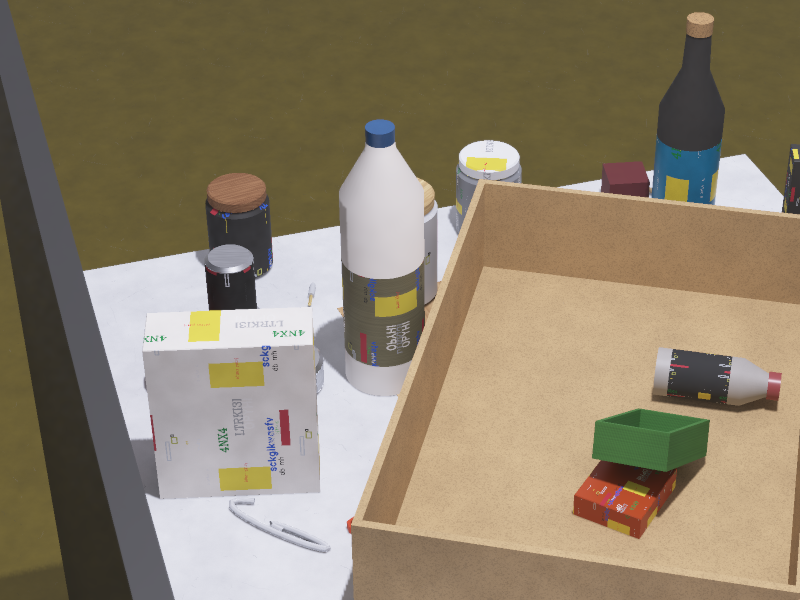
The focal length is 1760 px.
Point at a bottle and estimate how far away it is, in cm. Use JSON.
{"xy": [712, 378], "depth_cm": 186.7}
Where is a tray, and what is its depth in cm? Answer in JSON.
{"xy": [648, 442], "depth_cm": 171.5}
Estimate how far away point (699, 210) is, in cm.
200.0
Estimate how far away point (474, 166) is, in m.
2.10
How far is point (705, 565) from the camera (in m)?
1.70
